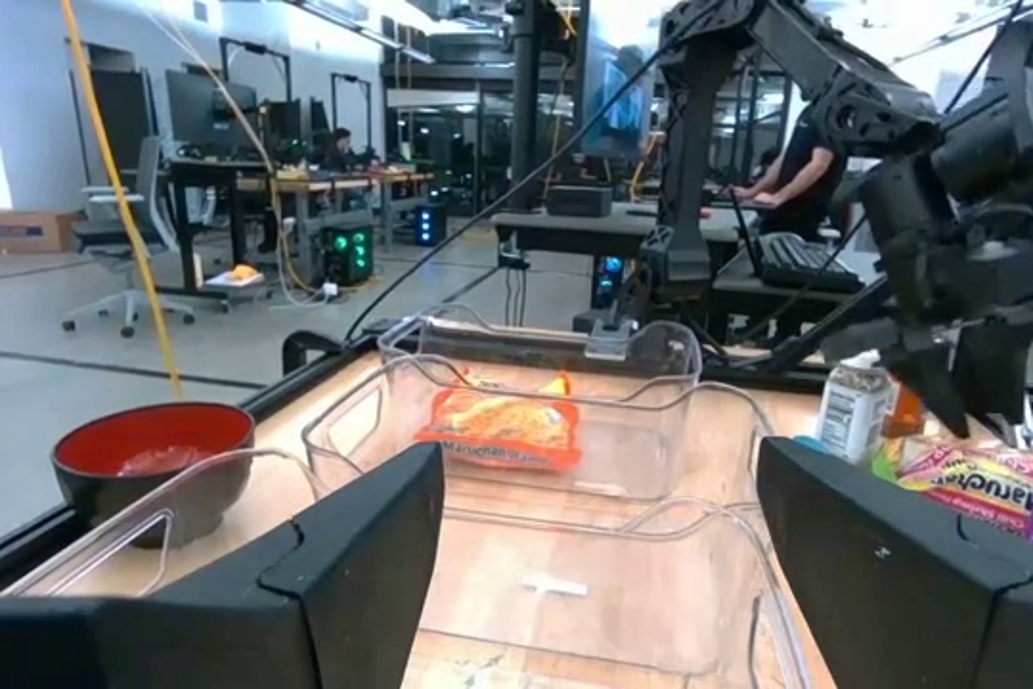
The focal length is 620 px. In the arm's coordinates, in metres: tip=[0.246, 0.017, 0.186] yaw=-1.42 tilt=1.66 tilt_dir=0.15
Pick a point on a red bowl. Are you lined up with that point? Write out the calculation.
Red bowl: at (127, 450)
Where the gripper would land if lowered straight down: below the picture
Error right in the picture ~ -0.285 m
Error up in the picture ~ 0.287 m
Picture right, in the arm's axes = (cos(yaw), sin(yaw)) = (cos(-1.42), sin(-1.42)) = (0.150, -0.989)
Picture up, in the arm's axes = (-sin(yaw), cos(yaw)) = (0.989, 0.150)
Move = error right * picture right + error up * picture up = -0.285 * (0.150, -0.989) + 0.287 * (0.989, 0.150) = (0.241, 0.325) m
New position = tip + move = (0.246, 0.017) + (0.241, 0.325) = (0.487, 0.342) m
Distance to move = sqrt(0.241**2 + 0.325**2) = 0.405 m
Lined up (within 0.02 m)? 0.405 >= 0.02, so no
